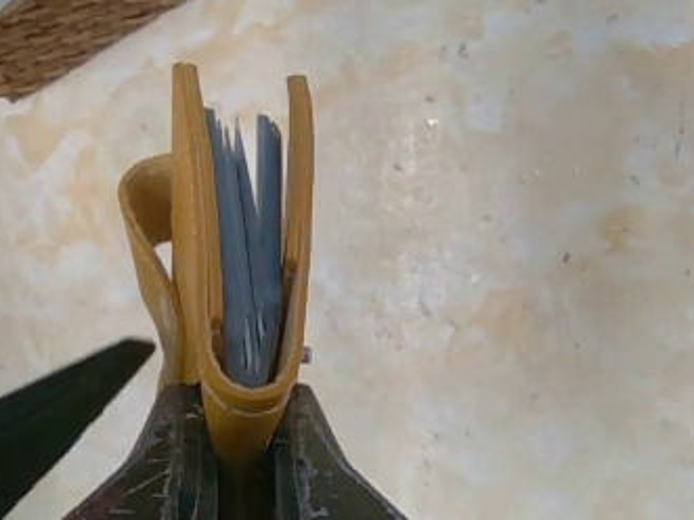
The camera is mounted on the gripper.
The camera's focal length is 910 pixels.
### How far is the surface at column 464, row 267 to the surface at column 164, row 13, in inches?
6.0

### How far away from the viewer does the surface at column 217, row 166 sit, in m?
0.139

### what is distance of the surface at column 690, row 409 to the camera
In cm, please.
28.1

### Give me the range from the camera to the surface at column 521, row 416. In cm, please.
31.1

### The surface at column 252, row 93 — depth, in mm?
339

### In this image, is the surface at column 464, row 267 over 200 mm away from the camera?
Yes.

